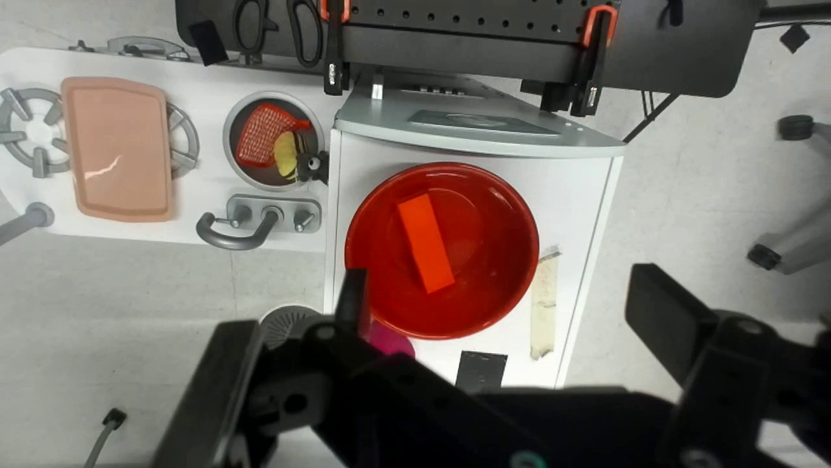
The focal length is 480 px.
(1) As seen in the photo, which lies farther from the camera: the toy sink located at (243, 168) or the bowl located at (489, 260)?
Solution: toy sink
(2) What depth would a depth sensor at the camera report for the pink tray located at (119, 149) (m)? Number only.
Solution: 0.742
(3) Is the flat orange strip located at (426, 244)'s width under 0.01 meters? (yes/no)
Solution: no
